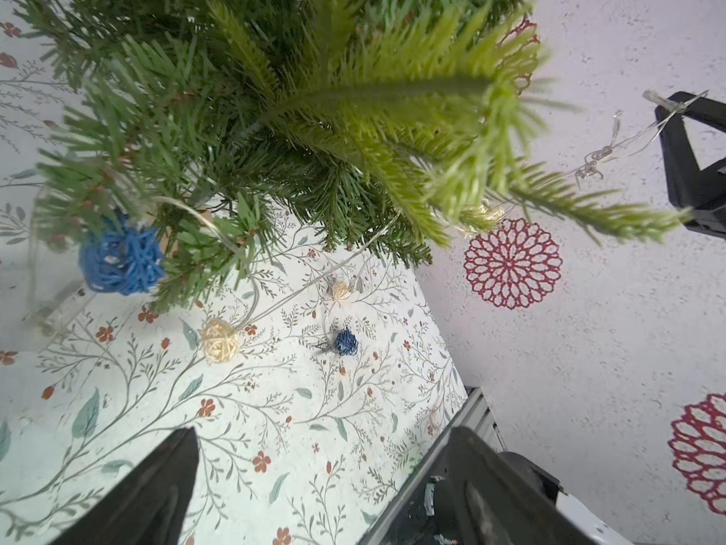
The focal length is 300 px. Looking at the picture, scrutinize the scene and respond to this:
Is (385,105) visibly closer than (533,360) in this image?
Yes

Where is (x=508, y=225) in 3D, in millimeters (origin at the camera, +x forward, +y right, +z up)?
(659, 293, 92)

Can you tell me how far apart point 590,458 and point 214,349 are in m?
0.695

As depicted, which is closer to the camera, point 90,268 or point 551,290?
point 90,268

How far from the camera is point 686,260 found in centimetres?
52.3

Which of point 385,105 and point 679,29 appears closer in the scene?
point 385,105

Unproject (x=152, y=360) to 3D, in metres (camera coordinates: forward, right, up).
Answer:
(0.244, -0.182, -0.071)

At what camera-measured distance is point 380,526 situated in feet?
1.165

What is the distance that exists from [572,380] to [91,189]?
745mm

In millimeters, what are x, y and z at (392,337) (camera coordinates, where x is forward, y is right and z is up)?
(514, 45, -100)

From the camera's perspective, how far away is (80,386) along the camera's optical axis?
203 mm

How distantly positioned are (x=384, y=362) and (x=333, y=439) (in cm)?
14.6

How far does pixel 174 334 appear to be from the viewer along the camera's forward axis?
26.6 centimetres

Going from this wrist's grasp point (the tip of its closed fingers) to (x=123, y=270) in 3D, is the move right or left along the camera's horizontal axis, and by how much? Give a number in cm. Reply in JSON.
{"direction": "left", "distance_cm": 7.8}

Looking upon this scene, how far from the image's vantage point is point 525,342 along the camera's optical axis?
66.2 centimetres

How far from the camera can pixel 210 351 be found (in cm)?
28.4

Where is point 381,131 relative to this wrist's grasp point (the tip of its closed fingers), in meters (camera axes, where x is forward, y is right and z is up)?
(0.003, 0.016, 0.092)

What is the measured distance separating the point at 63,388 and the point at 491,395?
0.733 meters

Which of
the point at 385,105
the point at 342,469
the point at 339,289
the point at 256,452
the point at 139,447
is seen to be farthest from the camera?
the point at 339,289

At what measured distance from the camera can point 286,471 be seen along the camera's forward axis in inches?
11.71

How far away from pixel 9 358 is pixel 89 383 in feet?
0.164

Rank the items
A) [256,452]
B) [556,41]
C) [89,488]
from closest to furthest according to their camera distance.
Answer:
[89,488]
[256,452]
[556,41]

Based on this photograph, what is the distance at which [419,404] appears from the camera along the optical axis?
1.642 ft

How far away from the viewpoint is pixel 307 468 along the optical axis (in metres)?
0.316

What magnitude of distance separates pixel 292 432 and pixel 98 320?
0.207 meters

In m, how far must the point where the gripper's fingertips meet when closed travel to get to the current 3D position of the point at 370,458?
0.334

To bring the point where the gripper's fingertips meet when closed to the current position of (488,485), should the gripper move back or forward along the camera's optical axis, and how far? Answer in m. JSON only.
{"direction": "back", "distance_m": 0.019}
